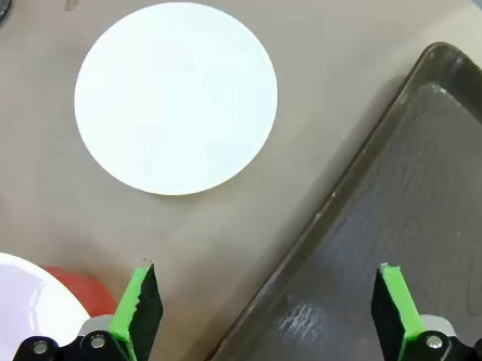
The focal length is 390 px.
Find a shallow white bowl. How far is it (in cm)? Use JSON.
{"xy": [176, 97], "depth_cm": 21.6}
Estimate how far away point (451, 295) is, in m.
0.260
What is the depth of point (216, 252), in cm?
24.6
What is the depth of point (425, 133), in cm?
28.0
